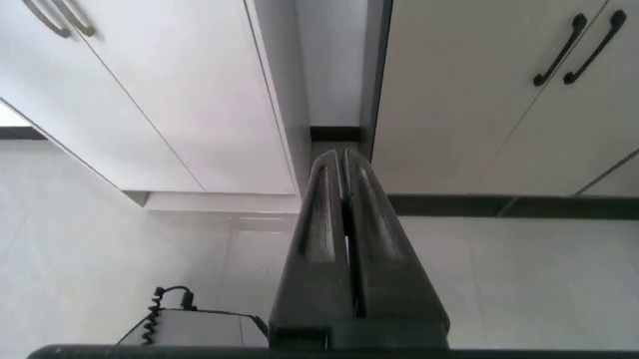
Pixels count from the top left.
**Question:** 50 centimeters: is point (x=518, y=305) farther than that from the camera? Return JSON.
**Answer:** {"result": true}

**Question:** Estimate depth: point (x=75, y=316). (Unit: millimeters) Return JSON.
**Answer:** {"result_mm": 885}

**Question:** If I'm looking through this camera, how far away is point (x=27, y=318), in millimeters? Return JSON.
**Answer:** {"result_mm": 884}

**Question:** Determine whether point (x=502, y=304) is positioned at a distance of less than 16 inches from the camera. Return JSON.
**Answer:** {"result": false}

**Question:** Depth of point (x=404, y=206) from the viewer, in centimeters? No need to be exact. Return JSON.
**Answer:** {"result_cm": 105}

